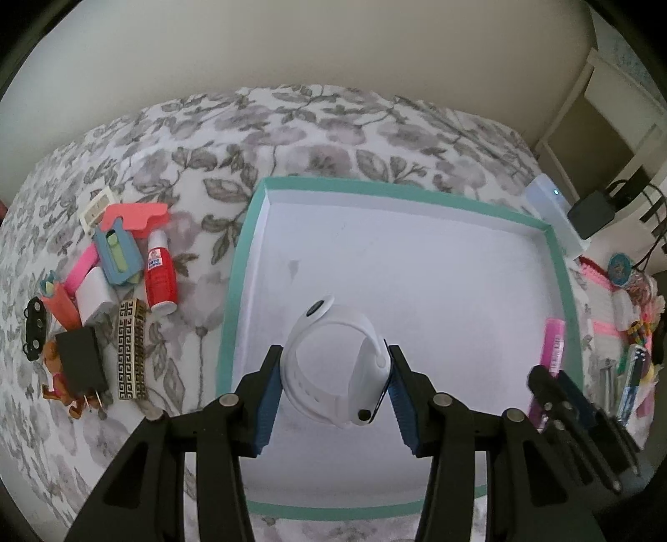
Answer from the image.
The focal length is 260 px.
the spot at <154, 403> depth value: 144 mm
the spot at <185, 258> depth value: 189 mm
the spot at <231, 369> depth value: 141 mm
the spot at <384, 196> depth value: 198 mm
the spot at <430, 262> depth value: 196 mm
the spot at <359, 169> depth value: 229 mm
